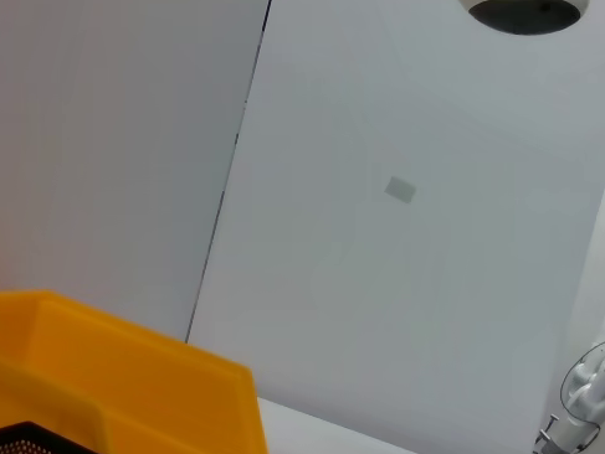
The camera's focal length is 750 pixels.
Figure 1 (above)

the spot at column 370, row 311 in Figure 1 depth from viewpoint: 82.6cm
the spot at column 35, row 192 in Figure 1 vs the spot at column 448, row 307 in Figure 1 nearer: the spot at column 35, row 192 in Figure 1
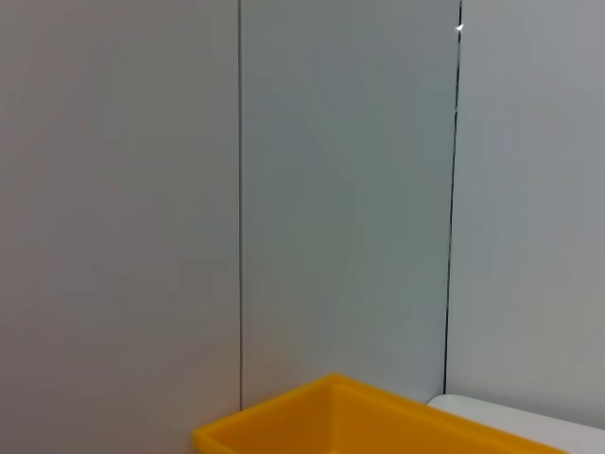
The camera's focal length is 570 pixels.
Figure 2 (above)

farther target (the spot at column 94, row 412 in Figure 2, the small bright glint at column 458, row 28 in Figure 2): the small bright glint at column 458, row 28 in Figure 2
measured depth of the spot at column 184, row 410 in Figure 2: 36.1cm
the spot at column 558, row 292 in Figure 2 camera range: 66.5cm
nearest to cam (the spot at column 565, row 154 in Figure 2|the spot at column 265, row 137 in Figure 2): the spot at column 265, row 137 in Figure 2
